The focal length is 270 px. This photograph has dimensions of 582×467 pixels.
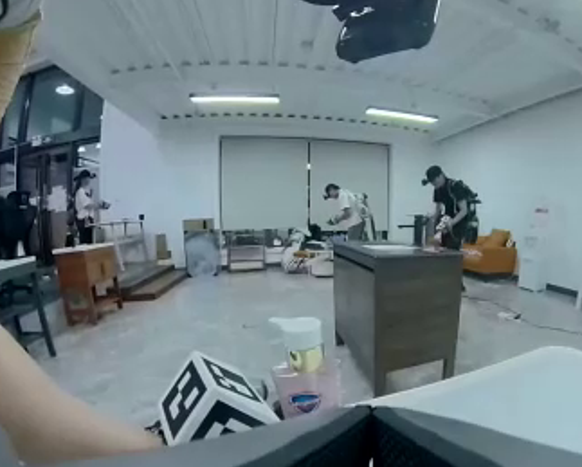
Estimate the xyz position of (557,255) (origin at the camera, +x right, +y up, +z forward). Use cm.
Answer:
(324.3, -15.0, 230.6)

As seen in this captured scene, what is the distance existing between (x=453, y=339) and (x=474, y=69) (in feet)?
10.81

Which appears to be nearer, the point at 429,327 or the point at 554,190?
the point at 429,327

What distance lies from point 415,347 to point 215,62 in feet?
12.18

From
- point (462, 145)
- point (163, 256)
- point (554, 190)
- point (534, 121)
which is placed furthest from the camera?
point (163, 256)

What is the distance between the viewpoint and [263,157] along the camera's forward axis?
16.883ft

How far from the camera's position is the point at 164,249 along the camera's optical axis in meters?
5.20

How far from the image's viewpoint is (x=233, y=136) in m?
5.12

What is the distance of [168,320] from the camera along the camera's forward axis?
2.66 meters

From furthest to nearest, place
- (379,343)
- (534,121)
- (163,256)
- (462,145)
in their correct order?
1. (163,256)
2. (462,145)
3. (534,121)
4. (379,343)

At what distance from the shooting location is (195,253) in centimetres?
479.7

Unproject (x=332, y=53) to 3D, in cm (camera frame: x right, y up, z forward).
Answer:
(36.0, 208.2, 291.6)

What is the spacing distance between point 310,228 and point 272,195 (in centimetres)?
91.6

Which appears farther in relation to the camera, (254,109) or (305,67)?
(254,109)

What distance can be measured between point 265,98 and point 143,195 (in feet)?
9.98

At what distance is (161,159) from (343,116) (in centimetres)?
339.3

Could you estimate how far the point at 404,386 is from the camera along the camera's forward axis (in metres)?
1.20

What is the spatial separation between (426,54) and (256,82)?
2037 mm

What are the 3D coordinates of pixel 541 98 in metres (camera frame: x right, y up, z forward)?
(2.981, 1.923, 2.386)

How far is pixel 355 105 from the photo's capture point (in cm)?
431.2

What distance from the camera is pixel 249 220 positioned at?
5.24 m

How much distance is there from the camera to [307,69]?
332.7 cm

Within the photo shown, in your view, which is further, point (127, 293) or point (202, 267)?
point (202, 267)
